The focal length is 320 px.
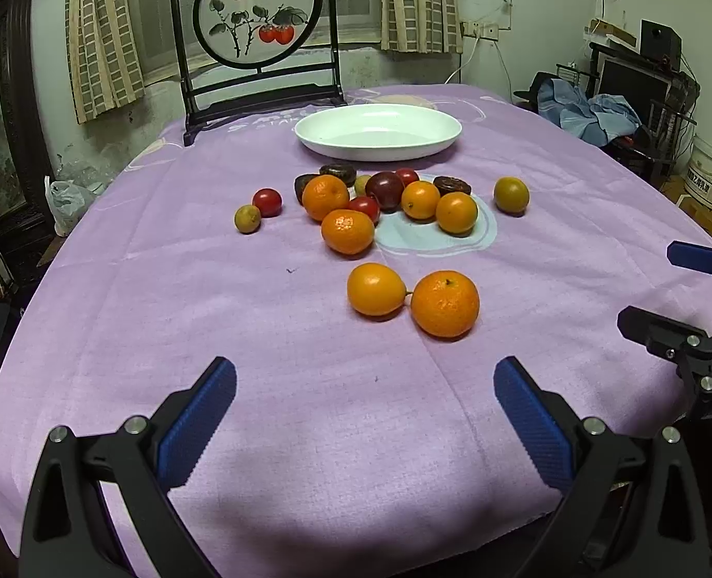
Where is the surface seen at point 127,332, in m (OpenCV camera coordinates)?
(-0.184, 0.038, 0.207)

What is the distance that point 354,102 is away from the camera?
0.636m

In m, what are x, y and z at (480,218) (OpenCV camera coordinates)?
(0.123, -0.069, 0.294)

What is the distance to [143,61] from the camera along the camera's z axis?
836 millimetres

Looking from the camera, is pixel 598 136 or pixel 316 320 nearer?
pixel 316 320

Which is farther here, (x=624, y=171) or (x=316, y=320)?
(x=624, y=171)

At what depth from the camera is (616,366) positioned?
15.3 centimetres

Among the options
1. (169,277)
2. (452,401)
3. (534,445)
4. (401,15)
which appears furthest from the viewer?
(401,15)

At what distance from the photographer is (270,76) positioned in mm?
557

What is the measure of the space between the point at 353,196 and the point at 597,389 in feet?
0.949

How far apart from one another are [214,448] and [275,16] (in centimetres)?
70.6

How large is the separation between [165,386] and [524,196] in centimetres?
35.0

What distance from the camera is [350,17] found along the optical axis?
93.8 cm

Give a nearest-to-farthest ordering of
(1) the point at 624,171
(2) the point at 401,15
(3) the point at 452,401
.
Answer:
(3) the point at 452,401, (1) the point at 624,171, (2) the point at 401,15

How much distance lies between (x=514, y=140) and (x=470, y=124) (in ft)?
0.322

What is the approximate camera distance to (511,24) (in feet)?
3.142

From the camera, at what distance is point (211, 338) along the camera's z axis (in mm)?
205

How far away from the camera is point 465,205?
257 millimetres

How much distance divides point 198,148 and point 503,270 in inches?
21.32

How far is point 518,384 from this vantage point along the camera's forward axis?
8.9 centimetres

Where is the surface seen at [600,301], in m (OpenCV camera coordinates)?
(0.191, 0.014, 0.197)

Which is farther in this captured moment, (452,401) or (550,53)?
(550,53)

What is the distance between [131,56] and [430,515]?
1450 millimetres
